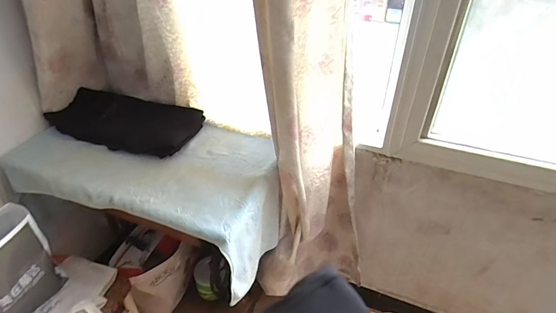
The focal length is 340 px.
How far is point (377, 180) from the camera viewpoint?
1.080 meters

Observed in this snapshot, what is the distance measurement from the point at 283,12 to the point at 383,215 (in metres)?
0.747

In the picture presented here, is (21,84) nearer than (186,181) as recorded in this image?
No

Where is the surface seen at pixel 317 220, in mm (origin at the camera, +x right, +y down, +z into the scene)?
(135, 218, 1146)

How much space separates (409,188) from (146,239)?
38.28 inches

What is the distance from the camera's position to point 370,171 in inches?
42.08

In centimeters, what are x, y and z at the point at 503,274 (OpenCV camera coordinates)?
(72.5, 38.1, 108.7)

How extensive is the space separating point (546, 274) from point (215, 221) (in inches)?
39.80

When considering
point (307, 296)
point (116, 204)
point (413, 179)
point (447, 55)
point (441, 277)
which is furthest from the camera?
point (441, 277)

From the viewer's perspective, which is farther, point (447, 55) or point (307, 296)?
point (447, 55)

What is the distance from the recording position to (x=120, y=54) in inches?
46.22

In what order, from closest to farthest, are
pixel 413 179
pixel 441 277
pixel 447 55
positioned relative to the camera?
pixel 447 55 → pixel 413 179 → pixel 441 277

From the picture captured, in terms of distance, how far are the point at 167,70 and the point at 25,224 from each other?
0.616 m

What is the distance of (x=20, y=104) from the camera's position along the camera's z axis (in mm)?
1083

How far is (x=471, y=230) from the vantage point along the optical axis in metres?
1.032

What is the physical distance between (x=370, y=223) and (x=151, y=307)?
88.9cm

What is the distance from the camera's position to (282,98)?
82.4 centimetres

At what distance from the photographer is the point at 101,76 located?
4.120 ft

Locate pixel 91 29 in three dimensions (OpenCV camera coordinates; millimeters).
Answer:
(-622, -425, 1129)

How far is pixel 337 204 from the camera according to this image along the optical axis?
1.202 m

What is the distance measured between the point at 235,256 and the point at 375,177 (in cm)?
51.9

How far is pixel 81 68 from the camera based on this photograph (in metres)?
1.196

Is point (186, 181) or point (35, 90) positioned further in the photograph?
point (35, 90)
